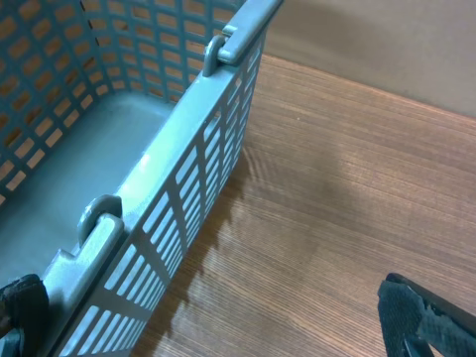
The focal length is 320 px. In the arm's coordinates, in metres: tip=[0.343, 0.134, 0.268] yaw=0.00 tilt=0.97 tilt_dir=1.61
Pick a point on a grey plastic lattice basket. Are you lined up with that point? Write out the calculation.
Grey plastic lattice basket: pixel (23, 69)
Going straight down, the gripper lands at: (230, 340)
Error right in the image ≈ -0.225 m
Error up in the image ≈ 0.263 m
Image right, in the arm's axes = (cos(yaw), sin(yaw)) = (cos(0.00), sin(0.00)) = (1.000, 0.000)
Image up, in the arm's axes = (-sin(yaw), cos(yaw)) = (0.000, 1.000)
Move = error right × image right + error up × image up = -0.225 × (1.000, 0.000) + 0.263 × (0.000, 1.000) = (-0.225, 0.263) m
Goal = tip + move = (0.343, 0.134) + (-0.225, 0.263) = (0.118, 0.397) m
Distance to move = √((-0.225)² + 0.263²) = 0.346 m
Lined up (within 0.02 m)? 0.346 ≥ 0.02, so no
